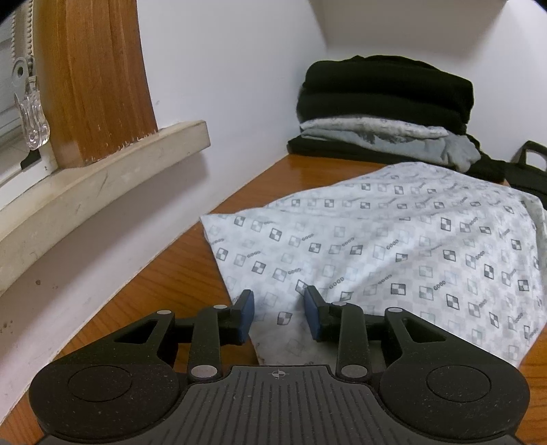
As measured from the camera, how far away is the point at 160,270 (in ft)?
0.700

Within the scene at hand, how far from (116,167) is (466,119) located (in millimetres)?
529

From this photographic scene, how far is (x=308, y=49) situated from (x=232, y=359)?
1.908ft

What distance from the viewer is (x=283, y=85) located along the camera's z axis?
39.4 cm

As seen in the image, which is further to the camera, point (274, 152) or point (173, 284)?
point (274, 152)

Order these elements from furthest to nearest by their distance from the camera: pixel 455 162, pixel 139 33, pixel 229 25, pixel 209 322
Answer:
pixel 455 162, pixel 229 25, pixel 139 33, pixel 209 322

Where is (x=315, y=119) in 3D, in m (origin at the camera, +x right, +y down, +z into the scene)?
(0.067, -0.213, 0.461)

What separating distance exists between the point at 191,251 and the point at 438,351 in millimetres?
219

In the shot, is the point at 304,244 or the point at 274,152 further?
the point at 274,152

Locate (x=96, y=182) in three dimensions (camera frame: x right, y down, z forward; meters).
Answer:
(-0.129, -0.032, 0.140)

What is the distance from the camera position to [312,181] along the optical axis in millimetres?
339

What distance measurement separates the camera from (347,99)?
410 millimetres

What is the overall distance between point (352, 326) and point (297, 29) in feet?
1.770

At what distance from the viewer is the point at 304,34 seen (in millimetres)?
425

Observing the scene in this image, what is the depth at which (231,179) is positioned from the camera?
0.313 meters

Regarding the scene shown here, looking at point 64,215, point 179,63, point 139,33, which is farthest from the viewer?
point 179,63

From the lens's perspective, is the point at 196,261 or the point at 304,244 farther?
the point at 196,261

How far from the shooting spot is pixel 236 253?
18.1 centimetres

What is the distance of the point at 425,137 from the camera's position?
0.380 m

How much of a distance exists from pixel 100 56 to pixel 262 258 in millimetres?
210

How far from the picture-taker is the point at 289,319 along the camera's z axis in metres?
0.135

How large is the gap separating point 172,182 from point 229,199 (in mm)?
93

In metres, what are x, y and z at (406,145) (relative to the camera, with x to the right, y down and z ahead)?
(0.217, -0.145, 0.385)
